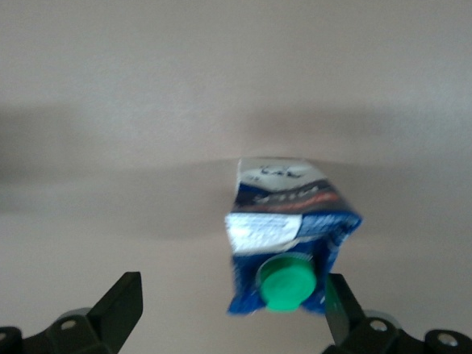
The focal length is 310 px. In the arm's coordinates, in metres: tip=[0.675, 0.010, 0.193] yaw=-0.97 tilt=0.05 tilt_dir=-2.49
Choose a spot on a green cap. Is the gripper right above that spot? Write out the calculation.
Green cap: at (287, 276)
Going straight down, the gripper lands at: (234, 287)
Offset right in the picture ≈ 0.028 m
Offset up in the picture ≈ 0.010 m
Picture right, in the arm's axes = (cos(yaw), sin(yaw)) = (cos(-0.97), sin(-0.97)) = (0.565, -0.825)
Picture up, in the arm's axes = (-sin(yaw), cos(yaw)) = (0.825, 0.565)
Move = offset right × picture right + offset up × picture up = 0.028 × (0.565, -0.825) + 0.010 × (0.825, 0.565) = (0.024, -0.017) m
Target = tip + move = (0.675, 0.010) + (0.024, -0.017) = (0.699, -0.007) m
Distance to move = √(0.024² + (-0.017)²) = 0.029 m
Lined up (within 0.02 m)? 0.029 ≥ 0.02, so no
